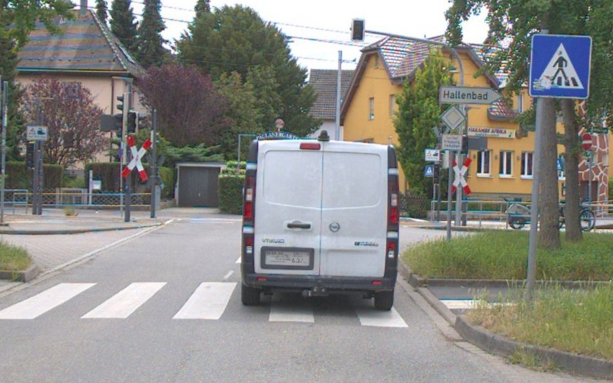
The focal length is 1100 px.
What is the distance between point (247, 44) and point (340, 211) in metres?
63.9

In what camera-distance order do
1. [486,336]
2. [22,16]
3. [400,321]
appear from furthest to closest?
1. [22,16]
2. [400,321]
3. [486,336]

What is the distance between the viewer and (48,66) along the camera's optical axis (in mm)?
66914

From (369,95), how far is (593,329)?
60947 millimetres

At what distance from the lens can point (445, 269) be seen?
53.2ft

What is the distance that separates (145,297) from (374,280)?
3270 millimetres

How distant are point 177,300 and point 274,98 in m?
61.2

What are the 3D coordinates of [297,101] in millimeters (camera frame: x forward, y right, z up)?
(78238, -650, 6127)

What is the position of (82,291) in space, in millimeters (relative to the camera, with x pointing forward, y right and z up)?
(14767, -2979, -1262)

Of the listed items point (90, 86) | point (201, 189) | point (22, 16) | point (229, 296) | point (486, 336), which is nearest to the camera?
point (486, 336)

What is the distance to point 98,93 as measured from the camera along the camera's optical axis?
66.7 meters

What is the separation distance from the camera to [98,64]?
66850 mm

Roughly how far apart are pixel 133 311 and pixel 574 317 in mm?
5123

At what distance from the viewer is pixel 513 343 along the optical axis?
32.3 ft

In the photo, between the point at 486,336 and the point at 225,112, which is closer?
the point at 486,336

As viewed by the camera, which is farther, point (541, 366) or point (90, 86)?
point (90, 86)

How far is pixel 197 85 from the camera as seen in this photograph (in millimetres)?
66058

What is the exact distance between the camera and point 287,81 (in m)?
76.6

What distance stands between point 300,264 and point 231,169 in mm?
48750

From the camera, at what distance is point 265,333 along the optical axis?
10903 mm

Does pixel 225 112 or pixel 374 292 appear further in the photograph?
pixel 225 112

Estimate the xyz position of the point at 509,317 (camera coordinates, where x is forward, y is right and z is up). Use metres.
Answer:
(10.97, 2.04, -1.21)

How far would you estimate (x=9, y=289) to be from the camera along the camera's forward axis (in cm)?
1492
